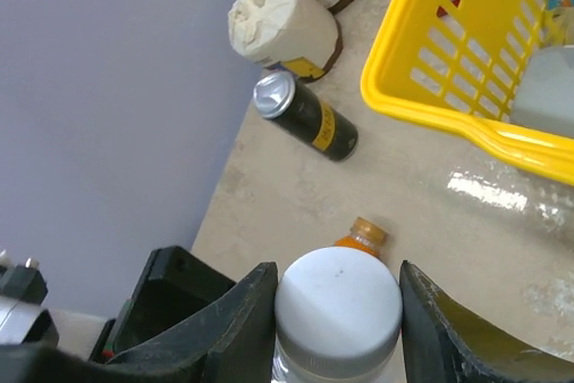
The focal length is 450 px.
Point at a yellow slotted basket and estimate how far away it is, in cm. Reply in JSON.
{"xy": [449, 57], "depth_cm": 33.4}
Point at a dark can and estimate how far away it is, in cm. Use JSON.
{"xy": [285, 102], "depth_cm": 47.3}
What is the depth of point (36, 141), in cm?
55.1
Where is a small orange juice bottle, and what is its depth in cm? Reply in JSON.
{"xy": [365, 236], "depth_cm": 52.0}
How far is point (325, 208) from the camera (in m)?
0.603
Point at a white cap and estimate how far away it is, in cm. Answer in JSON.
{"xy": [338, 302], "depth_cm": 13.2}
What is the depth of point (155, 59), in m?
0.622
